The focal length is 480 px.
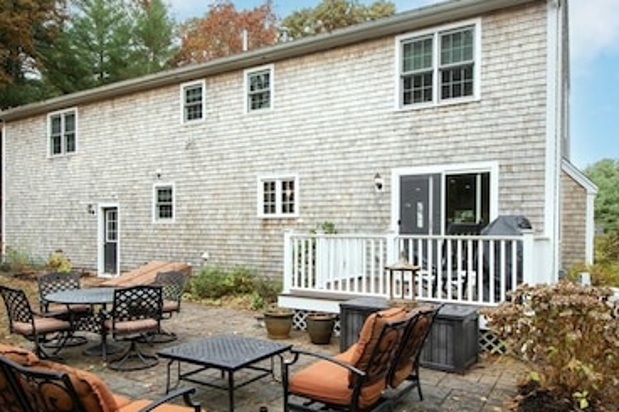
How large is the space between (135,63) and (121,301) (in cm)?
1971

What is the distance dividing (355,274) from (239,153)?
4924mm

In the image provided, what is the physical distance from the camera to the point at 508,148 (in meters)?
8.37

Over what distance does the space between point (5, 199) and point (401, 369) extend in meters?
17.2

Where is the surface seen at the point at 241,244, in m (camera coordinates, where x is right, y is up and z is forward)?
(-1.65, -0.92, 11.51)

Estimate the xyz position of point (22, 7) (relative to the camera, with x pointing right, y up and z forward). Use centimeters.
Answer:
(-1169, 808, 1912)

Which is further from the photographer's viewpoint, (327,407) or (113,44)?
(113,44)

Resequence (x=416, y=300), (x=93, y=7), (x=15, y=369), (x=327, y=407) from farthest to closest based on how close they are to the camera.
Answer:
(x=93, y=7)
(x=416, y=300)
(x=327, y=407)
(x=15, y=369)

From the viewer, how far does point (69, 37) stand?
21.8m

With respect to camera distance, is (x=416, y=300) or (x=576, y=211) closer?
(x=416, y=300)

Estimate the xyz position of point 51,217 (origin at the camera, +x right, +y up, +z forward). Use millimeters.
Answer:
(-8509, -376, 15532)

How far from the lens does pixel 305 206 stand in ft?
34.9

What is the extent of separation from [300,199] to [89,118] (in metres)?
8.10

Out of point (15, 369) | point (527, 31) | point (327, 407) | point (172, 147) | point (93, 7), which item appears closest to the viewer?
point (15, 369)

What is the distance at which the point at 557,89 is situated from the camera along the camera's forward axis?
8218 millimetres

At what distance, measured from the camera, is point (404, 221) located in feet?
30.9

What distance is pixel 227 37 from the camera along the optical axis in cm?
2375

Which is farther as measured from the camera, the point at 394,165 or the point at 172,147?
the point at 172,147

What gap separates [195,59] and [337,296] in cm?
1962

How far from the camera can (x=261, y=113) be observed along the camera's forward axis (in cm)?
1138

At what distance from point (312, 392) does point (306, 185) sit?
6857mm

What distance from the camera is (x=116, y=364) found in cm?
594

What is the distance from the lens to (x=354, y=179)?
10028mm
